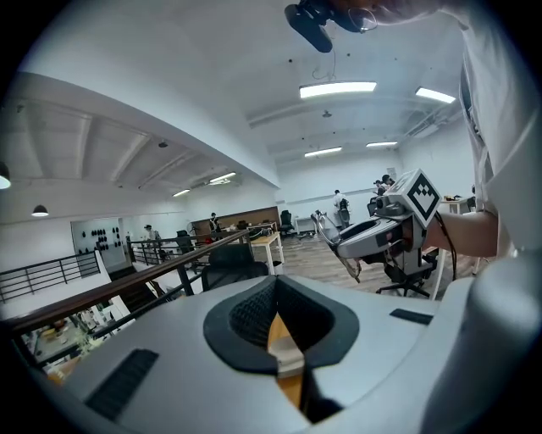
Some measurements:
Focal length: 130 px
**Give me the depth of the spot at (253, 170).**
2.7m

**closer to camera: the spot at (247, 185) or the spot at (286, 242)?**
the spot at (286, 242)

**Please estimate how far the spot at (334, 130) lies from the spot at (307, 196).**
2.7m

